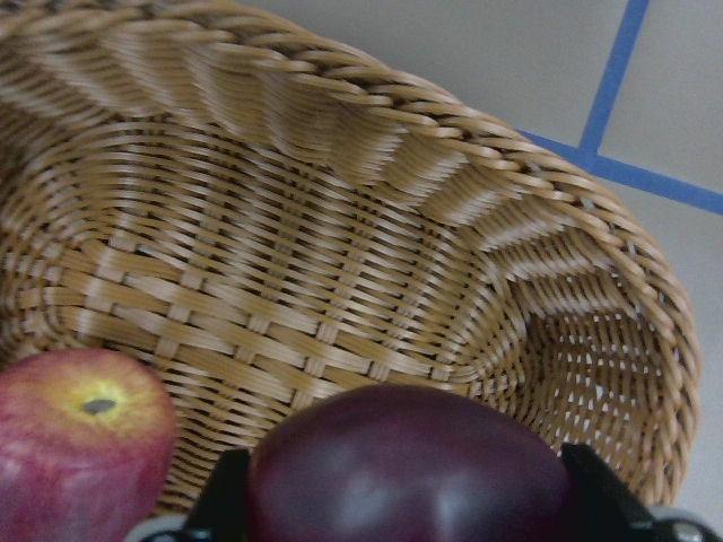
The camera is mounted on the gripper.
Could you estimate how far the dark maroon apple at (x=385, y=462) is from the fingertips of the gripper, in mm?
I estimate 26 millimetres.

